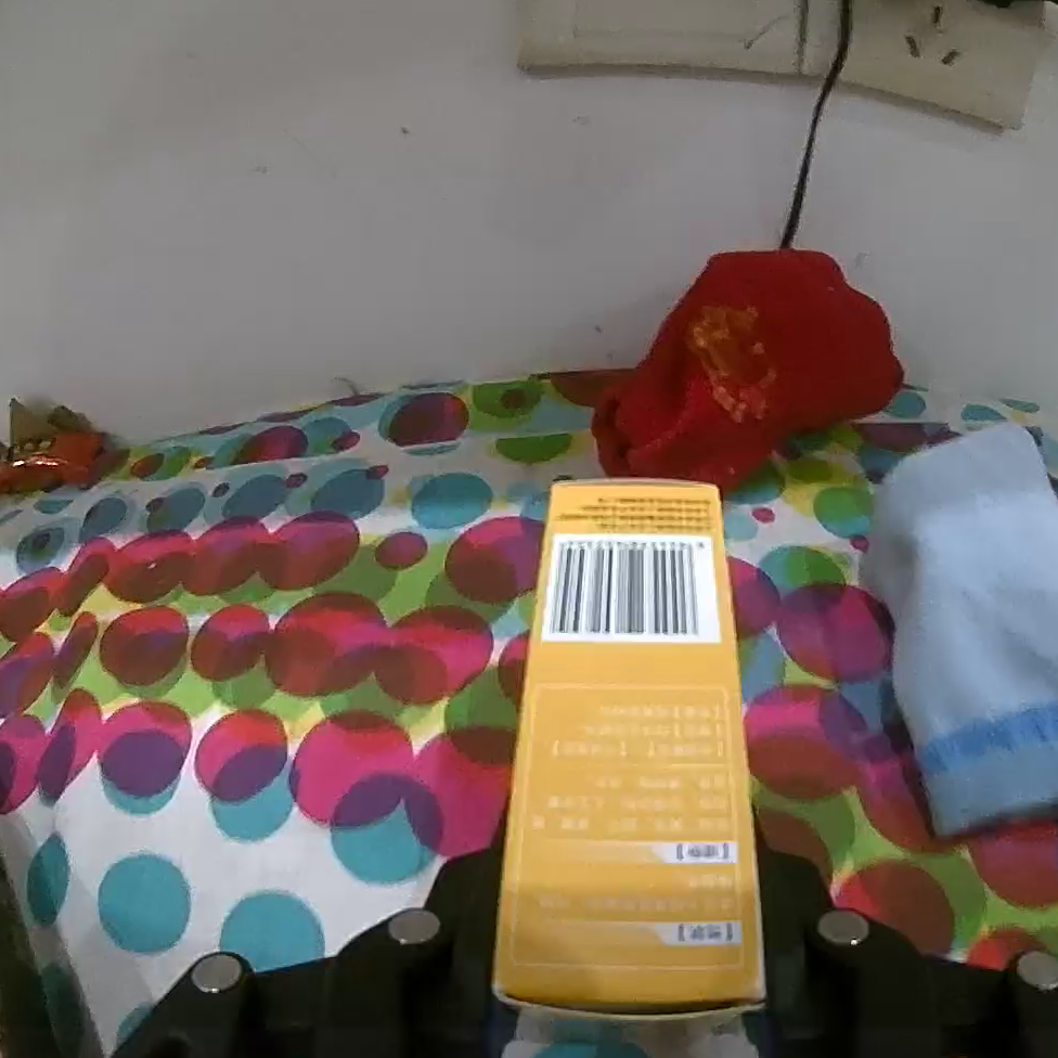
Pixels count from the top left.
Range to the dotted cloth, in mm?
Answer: 157 millimetres.
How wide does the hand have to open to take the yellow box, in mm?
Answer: 29 millimetres.
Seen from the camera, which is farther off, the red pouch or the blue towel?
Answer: The red pouch.
